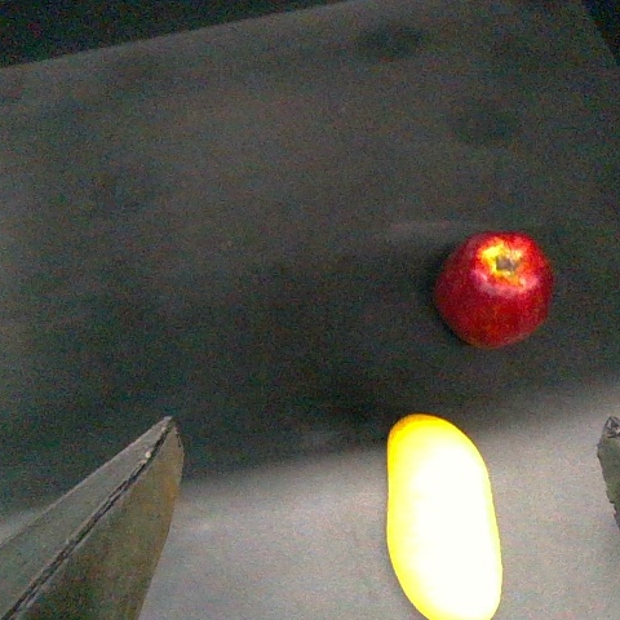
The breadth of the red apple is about 3.0 inches.
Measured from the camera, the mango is 10.8 inches away.
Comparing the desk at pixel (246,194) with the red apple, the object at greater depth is the desk.
